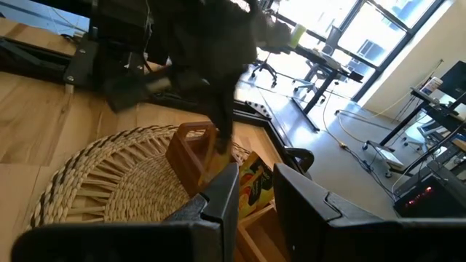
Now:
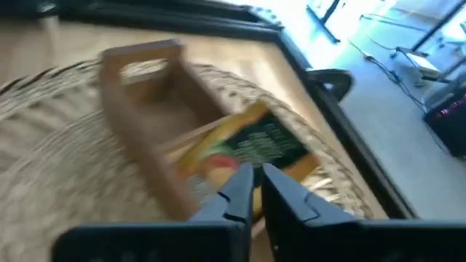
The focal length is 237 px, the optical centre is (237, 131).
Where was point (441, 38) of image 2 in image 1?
[405, 138]
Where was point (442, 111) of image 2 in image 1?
[409, 202]
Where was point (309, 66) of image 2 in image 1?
[288, 145]
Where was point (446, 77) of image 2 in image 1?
[410, 171]
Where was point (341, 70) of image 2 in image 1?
[307, 150]
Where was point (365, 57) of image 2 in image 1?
[340, 146]
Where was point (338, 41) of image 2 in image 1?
[318, 130]
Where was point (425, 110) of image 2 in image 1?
[394, 199]
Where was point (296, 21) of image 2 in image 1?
[282, 111]
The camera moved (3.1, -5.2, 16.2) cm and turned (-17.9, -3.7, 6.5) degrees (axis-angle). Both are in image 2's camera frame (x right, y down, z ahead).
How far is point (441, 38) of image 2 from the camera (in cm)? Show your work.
In image 1: (405, 138)
Lens distortion: small
With the camera's turn undone = (405, 138) rotated by (17.9, 3.7, -6.5) degrees = (435, 38)
Disparity in x = 435 - 441 = -6 px, too small to triangulate
Depth by eye ~ 320.6 cm
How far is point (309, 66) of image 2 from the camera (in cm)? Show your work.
In image 1: (288, 145)
Lens distortion: small
With the camera's turn undone = (288, 145) rotated by (17.9, 3.7, -6.5) degrees = (303, 62)
Disparity in x = 303 - 309 = -6 px, too small to triangulate
Depth by eye ~ 35.3 cm
